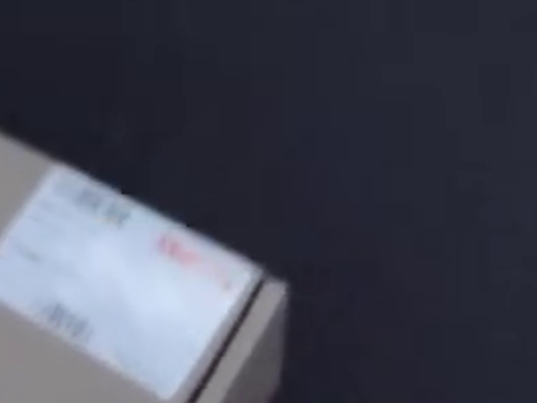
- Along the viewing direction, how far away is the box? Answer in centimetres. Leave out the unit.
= 30.4
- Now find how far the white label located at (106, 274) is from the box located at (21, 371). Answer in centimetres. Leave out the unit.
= 3.7
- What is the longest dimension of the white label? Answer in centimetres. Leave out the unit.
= 6.8
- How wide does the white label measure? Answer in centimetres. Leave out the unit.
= 4.5
